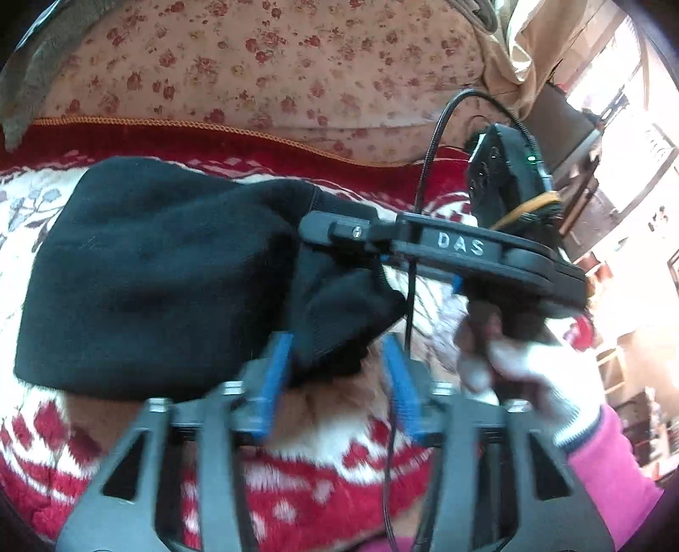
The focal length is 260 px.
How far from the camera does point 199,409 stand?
0.230ft

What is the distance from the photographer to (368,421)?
17.2cm

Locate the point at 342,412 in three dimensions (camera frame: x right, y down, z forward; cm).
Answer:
(0.5, 9.6, 16.9)

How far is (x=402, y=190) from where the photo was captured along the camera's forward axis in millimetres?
487

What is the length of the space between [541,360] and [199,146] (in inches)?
17.12

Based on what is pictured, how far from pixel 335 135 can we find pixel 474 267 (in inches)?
16.22

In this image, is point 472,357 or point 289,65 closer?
point 472,357

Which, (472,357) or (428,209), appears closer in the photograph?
(472,357)

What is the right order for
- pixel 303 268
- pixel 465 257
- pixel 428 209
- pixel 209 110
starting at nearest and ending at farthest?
pixel 465 257 → pixel 303 268 → pixel 209 110 → pixel 428 209

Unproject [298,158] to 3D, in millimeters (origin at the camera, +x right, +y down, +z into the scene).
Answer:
(-61, -195, 389)

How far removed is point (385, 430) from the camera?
6.82 inches

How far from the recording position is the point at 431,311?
0.28 meters

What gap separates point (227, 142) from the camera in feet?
1.08

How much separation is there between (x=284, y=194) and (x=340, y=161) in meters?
0.33

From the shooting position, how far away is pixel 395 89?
42.9cm

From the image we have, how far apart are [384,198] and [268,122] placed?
9.59 inches

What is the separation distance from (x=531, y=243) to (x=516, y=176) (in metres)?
0.04

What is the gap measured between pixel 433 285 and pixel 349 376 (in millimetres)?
184

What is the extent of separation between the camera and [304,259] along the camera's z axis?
157 millimetres

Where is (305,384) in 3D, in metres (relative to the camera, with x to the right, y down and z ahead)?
(-0.021, 0.074, 0.171)

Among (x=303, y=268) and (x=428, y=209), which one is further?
(x=428, y=209)

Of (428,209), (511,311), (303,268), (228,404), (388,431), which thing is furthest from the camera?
(428,209)

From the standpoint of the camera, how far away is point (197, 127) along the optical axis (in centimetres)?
30.2
